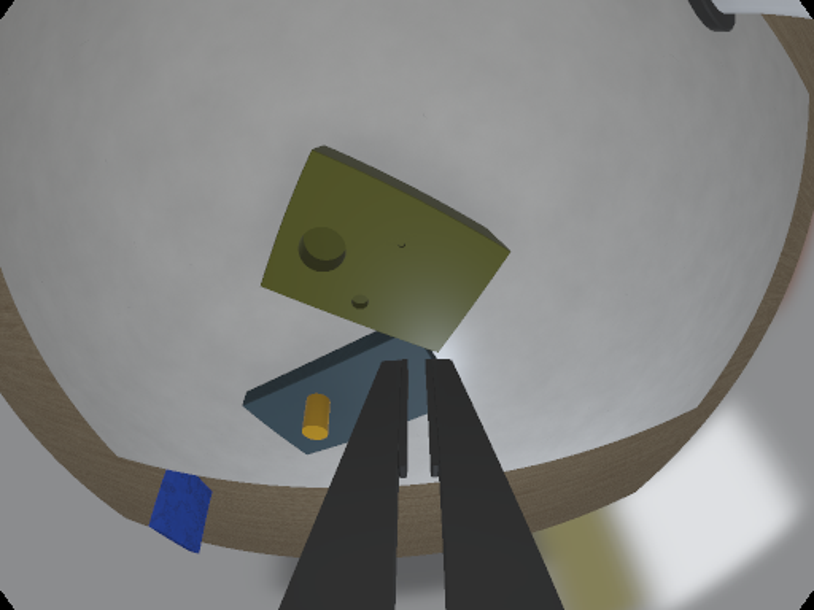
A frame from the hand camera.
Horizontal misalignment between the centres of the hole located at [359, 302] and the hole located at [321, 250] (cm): 4.0
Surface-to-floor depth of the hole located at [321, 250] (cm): 1.7
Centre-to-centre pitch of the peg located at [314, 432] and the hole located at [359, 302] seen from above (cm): 13.1
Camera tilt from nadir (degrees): 33
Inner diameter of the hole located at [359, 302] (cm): 1.1
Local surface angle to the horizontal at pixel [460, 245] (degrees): 0
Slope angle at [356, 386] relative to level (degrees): 0
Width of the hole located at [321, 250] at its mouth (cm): 2.8
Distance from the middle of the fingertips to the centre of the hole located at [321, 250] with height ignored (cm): 4.2
